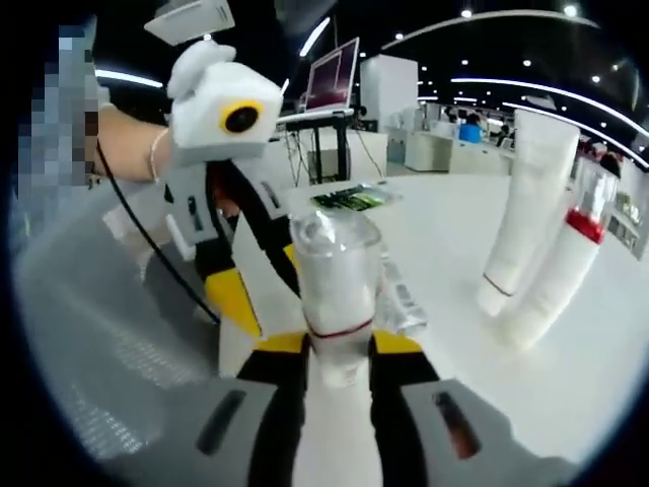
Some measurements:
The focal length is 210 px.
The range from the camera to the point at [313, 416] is 107 mm.
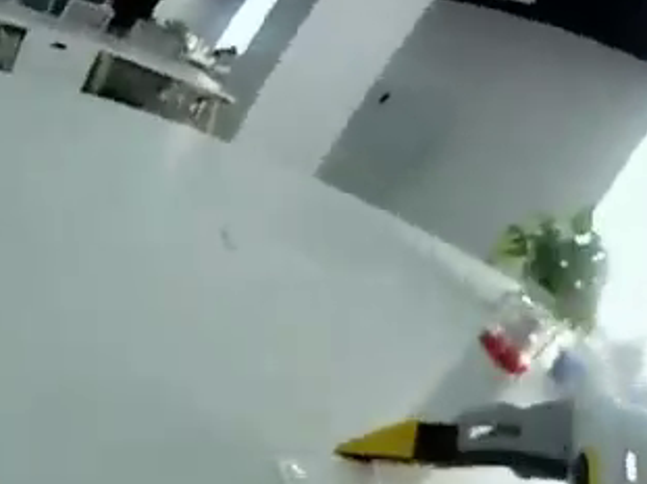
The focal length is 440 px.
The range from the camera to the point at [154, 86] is 2651 mm.
